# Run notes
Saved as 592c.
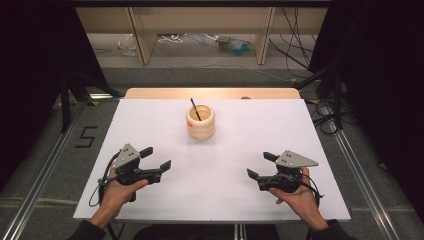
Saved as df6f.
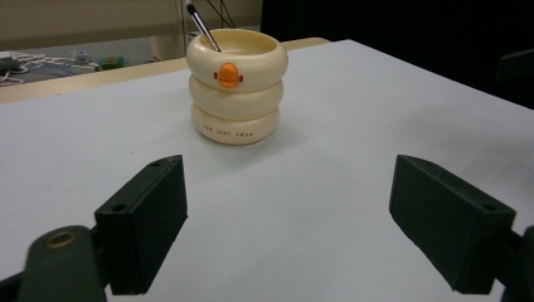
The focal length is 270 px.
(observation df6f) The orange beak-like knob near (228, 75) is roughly 2 cm across.
